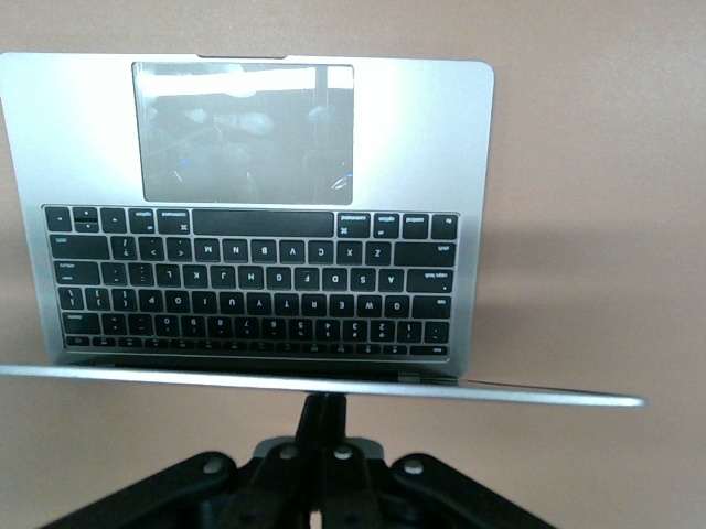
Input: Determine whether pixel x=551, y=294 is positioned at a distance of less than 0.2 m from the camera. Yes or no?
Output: No.
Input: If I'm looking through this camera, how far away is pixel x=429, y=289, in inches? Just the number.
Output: 11.4
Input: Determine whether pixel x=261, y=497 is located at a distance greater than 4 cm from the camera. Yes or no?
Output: Yes.
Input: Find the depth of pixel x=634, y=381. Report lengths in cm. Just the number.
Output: 31.5
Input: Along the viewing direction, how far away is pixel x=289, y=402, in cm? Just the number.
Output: 32.1
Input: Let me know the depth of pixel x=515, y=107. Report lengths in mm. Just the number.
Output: 269
